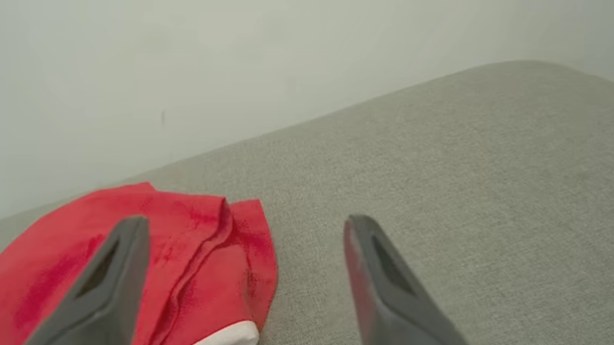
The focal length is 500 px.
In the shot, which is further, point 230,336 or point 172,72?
point 172,72

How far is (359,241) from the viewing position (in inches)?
3.90

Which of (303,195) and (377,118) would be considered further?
(377,118)

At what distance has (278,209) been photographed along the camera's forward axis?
36.1cm

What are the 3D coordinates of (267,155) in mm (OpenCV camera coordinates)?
(-37, -15, 443)

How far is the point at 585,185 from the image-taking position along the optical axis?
1.077 feet

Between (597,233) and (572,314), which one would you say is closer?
(572,314)

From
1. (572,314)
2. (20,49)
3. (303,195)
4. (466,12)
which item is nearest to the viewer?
(572,314)

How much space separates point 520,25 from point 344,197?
449 mm

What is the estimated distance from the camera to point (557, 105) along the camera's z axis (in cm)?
42.6

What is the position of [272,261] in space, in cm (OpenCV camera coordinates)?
(-2.2, 5.4, 30.1)

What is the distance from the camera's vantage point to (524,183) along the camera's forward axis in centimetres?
33.7

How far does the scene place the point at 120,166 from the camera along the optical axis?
2.103 feet

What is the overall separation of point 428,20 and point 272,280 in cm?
46.2

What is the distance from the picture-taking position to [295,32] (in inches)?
23.92

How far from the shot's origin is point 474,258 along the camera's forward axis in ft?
0.948

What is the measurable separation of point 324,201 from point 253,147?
0.134 metres

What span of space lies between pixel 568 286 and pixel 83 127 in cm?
55.3

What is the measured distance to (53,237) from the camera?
26.9 cm

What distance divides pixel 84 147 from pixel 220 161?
26.2cm

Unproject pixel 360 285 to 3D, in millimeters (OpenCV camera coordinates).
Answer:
(10, 21, 95)

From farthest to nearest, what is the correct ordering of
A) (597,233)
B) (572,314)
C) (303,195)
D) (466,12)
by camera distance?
(466,12) > (303,195) > (597,233) > (572,314)

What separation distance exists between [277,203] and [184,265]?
0.441 feet
